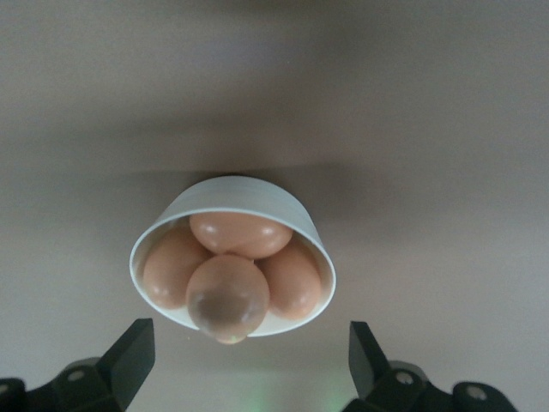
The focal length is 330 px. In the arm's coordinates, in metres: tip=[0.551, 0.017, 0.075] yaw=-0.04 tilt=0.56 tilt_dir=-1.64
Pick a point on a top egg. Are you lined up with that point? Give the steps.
Top egg: pixel (227, 296)
Spot straight below the gripper: (255, 313)
Gap right in the picture ≈ -0.014 m
Gap up in the picture ≈ 0.013 m
Picture right, in the arm's axes = (cos(yaw), sin(yaw)) = (cos(-0.04), sin(-0.04)) = (0.999, -0.040)
Picture up, in the arm's axes = (-sin(yaw), cos(yaw)) = (0.040, 0.999)
Move = gap right × picture right + gap up × picture up = -0.014 × (0.999, -0.040) + 0.013 × (0.040, 0.999) = (-0.013, 0.014) m
New position = tip + move = (0.551, 0.017) + (-0.013, 0.014) = (0.538, 0.031) m
Distance to move = √((-0.013)² + 0.014²) = 0.019 m
Lined up (within 0.02 m)? 0.019 < 0.02, so yes
